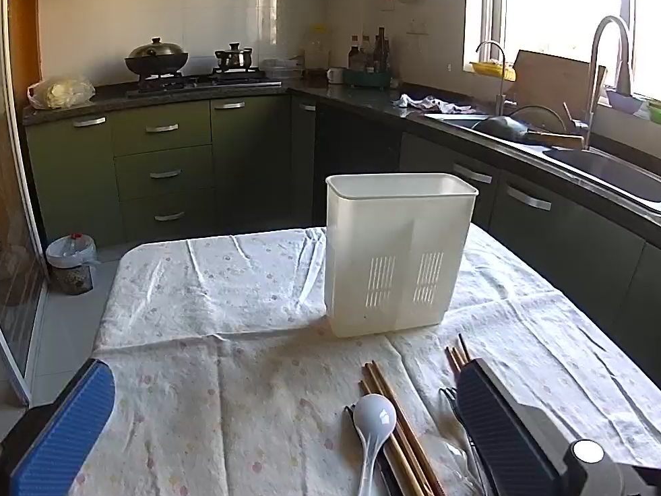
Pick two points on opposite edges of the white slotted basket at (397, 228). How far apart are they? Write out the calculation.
Physical span: about 16.4 cm
Edges: (401, 173), (401, 329)
Span in the image = 329 - 173 = 156 px
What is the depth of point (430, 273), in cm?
39.9
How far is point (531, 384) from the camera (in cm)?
34.5
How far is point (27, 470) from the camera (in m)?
0.064
